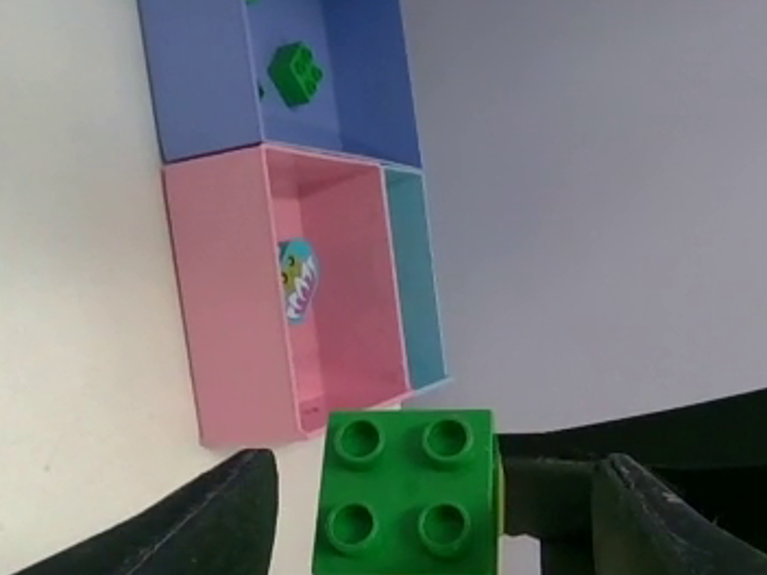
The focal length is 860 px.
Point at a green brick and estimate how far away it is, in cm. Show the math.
Position in the image: (412, 478)
Edge pixels: (319, 506), (500, 506)
Size in pixels = 500 - 319 = 181 px
Actual size ≈ 3.3 cm
Depth = focal length * actual size / size in pixels = 860 * 3.3 / 181 = 15.7 cm
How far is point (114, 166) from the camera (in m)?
0.455
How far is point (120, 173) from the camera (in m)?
0.458
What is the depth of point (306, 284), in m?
0.560
